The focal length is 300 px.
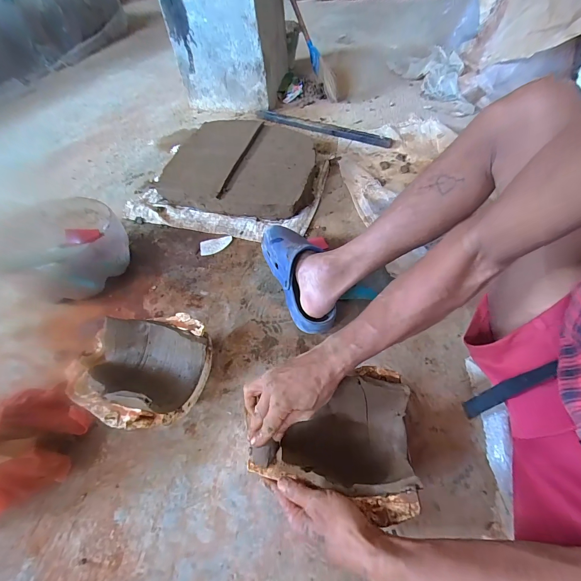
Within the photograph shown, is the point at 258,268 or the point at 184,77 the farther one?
the point at 184,77

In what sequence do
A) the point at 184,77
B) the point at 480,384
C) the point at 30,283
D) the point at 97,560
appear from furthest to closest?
the point at 184,77 → the point at 30,283 → the point at 480,384 → the point at 97,560

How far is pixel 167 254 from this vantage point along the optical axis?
753mm

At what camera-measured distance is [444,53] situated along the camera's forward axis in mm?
1193

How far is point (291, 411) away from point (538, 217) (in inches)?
12.94

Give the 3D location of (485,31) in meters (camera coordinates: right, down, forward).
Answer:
(0.698, -0.931, 1.080)

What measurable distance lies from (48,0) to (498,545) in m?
2.82

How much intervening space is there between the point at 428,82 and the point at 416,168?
598 millimetres

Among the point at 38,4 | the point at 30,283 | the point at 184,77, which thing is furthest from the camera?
the point at 38,4

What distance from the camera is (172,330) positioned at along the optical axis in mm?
517

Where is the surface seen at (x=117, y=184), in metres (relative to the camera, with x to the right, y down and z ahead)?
(-0.557, -0.343, 0.969)

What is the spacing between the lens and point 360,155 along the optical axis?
3.203ft

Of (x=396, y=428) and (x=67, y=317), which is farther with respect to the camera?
(x=67, y=317)

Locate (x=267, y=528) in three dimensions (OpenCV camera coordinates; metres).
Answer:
(-0.032, 0.329, 0.416)

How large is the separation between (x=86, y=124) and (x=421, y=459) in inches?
62.95

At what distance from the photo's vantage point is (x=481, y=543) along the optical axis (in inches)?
10.90

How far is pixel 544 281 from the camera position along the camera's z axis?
1.326 feet

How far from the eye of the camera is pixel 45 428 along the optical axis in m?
0.44

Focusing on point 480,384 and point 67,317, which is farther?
point 67,317

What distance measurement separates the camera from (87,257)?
61.4 centimetres

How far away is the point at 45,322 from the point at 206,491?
502 mm

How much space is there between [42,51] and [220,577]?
247.7 cm

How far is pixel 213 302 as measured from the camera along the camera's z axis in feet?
2.15
